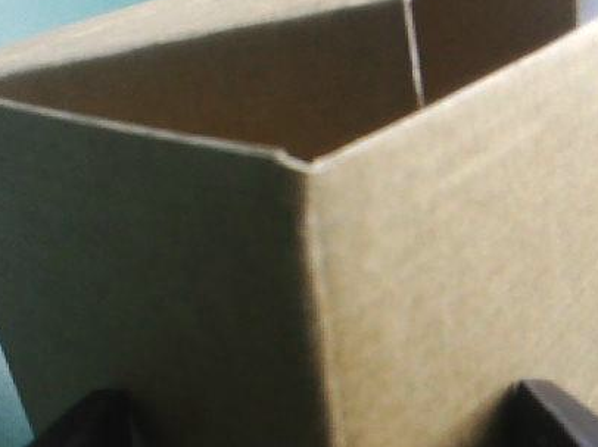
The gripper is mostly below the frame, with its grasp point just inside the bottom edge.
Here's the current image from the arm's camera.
jaw tip to the box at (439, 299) distance (cm): 4
